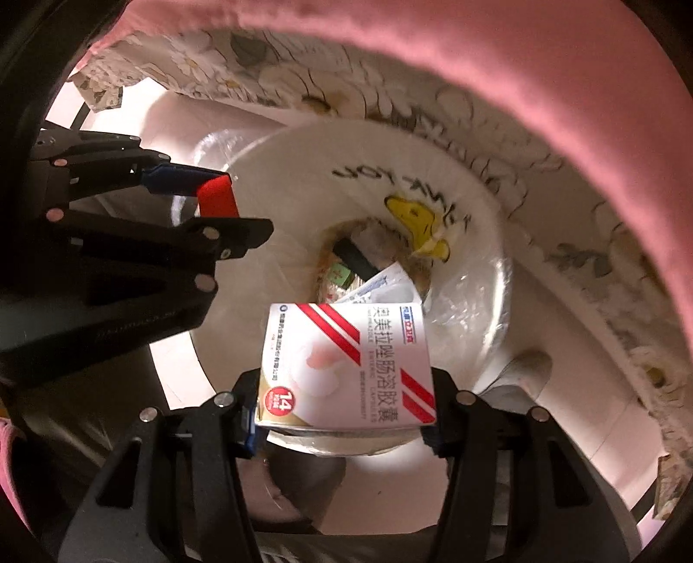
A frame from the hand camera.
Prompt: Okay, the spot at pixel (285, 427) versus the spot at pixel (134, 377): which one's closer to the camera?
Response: spot at pixel (285, 427)

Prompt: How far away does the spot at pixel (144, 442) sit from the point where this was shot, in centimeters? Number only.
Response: 4.9

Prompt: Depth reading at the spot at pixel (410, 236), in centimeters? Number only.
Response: 33.0

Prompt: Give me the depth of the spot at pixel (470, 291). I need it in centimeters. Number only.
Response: 15.7

